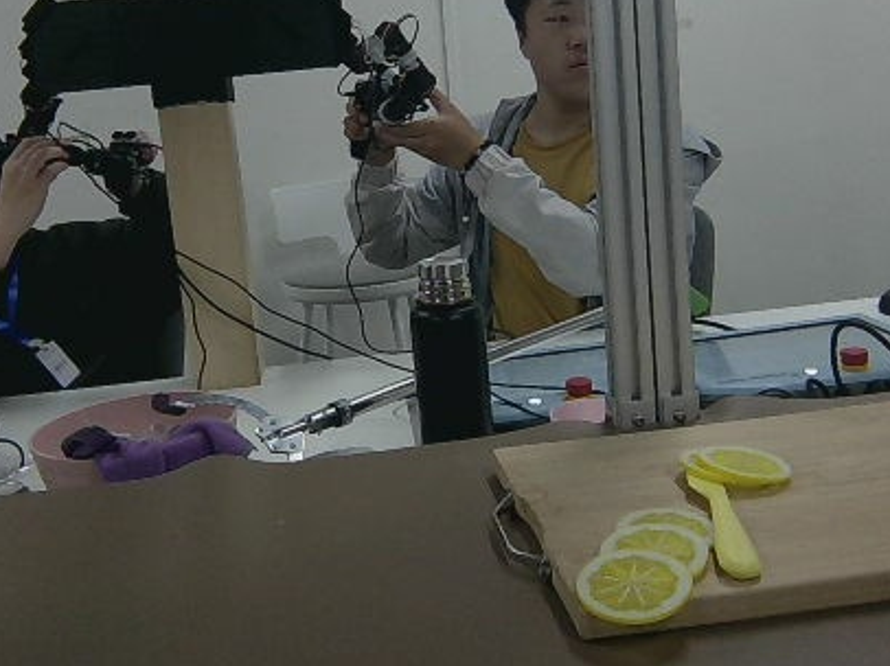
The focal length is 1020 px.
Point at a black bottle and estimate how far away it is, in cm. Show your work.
Pixel: (448, 320)
Edges: (414, 352), (484, 347)
Size in pixels = √((484 - 414)² + (352 - 347)²) = 70 px
True size ≈ 6.5 cm
Distance from the camera = focal length × true size / size in pixels = 1020 × 6.5 / 70 = 94.7 cm
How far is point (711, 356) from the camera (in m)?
1.233
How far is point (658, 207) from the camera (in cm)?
77.5
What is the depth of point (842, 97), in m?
2.746
